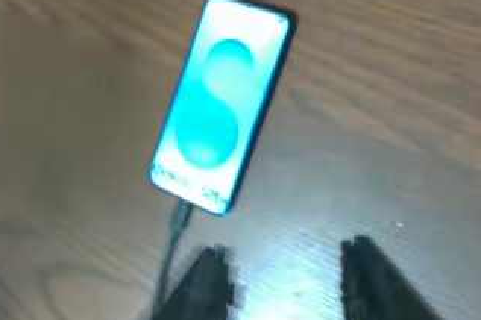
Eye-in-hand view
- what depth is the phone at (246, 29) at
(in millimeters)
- 367 mm.
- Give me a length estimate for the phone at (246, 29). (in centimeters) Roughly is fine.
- 16 cm.
